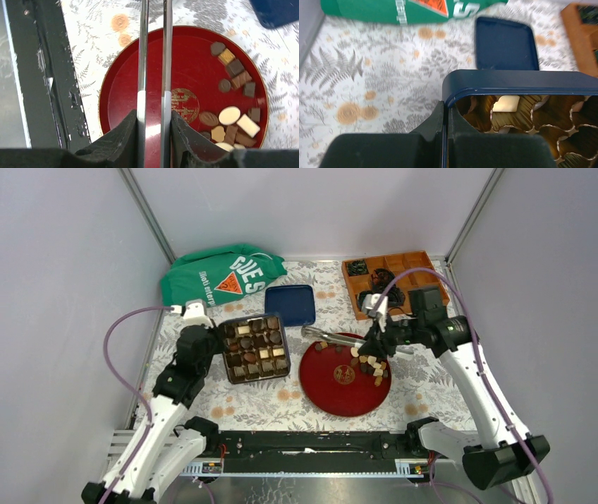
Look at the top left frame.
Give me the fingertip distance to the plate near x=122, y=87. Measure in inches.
10.3 in
